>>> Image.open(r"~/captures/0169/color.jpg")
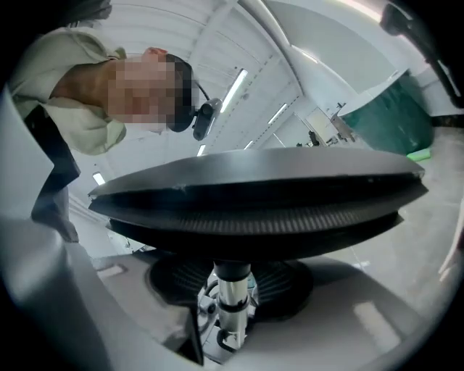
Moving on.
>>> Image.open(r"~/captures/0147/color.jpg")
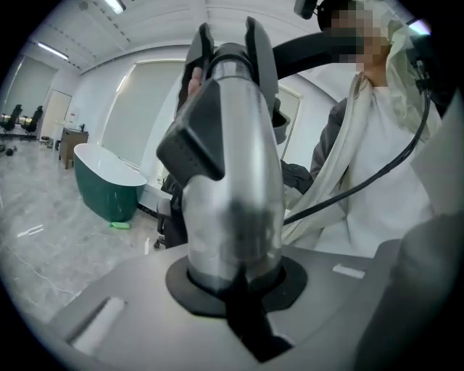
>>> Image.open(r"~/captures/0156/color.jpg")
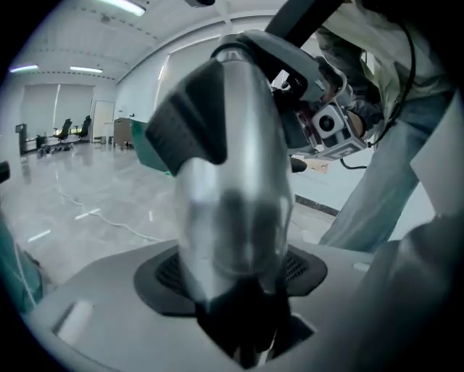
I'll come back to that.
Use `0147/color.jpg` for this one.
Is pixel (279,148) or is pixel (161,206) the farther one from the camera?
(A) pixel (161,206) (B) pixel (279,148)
(B)
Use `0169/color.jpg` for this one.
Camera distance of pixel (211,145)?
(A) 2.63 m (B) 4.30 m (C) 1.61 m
(B)
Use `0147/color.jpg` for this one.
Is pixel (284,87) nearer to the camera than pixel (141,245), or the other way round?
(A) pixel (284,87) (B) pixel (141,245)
(B)
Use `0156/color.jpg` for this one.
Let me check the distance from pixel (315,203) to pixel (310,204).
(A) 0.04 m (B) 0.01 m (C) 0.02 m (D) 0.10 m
(D)
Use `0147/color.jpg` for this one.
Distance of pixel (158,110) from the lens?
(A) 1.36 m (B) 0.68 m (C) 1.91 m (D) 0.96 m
(A)
